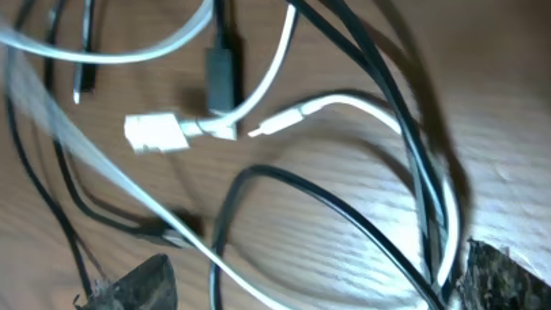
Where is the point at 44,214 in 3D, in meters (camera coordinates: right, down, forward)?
(-0.155, 0.040, 0.310)

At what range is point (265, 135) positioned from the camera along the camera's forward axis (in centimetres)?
18.9

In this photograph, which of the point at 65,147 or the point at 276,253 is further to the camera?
the point at 65,147

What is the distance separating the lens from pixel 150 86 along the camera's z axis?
22.5 cm

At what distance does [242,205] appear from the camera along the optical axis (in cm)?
20.4

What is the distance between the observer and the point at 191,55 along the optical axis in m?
0.205

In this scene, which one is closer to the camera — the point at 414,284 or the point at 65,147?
the point at 414,284

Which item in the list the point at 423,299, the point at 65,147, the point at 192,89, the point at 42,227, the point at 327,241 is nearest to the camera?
the point at 423,299

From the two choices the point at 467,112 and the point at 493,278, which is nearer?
the point at 493,278

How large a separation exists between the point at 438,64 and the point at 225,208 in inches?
4.61

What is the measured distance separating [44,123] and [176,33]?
13.3 centimetres

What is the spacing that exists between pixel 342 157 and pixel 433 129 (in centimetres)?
3.7

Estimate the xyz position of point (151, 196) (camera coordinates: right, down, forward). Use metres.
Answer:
(-0.065, 0.022, 0.240)

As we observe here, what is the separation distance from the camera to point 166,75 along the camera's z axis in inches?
8.56

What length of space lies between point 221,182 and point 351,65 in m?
0.086

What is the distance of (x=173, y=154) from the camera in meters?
0.225

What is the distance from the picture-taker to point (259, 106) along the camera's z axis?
0.188 meters

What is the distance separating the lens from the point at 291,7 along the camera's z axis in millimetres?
169

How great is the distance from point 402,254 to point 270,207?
63 millimetres

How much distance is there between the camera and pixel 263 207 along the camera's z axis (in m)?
0.197

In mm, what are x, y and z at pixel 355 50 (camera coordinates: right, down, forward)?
(29, -38, 158)

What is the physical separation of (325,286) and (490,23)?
0.119m

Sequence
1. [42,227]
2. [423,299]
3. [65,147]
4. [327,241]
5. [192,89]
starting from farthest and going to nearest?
1. [42,227]
2. [65,147]
3. [192,89]
4. [327,241]
5. [423,299]
